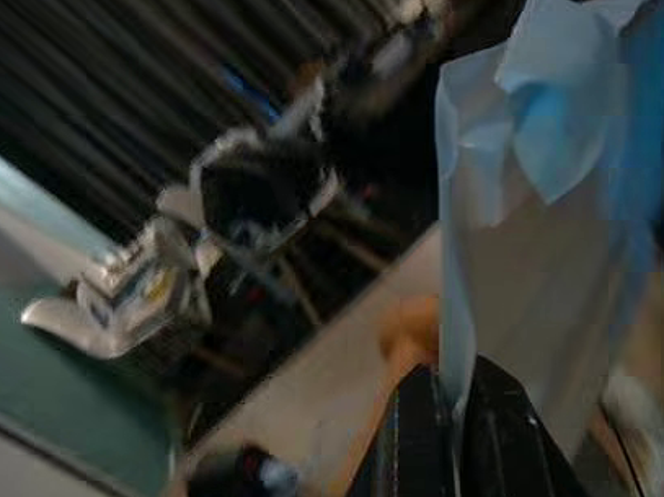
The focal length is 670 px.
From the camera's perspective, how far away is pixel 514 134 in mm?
115

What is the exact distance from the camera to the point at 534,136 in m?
0.118

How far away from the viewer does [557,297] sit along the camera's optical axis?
12.6cm

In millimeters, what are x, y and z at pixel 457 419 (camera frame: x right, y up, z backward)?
(17, -24, -89)

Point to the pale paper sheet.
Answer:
(539, 256)

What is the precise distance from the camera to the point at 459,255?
10.6 cm

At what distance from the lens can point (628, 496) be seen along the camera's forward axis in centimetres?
27.1

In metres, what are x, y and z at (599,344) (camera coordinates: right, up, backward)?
(0.060, -0.022, -0.143)

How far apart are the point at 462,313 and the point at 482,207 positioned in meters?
0.019

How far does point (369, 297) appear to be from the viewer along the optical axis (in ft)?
2.461

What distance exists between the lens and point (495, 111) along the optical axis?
116 mm

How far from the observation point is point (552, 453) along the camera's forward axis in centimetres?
7.5
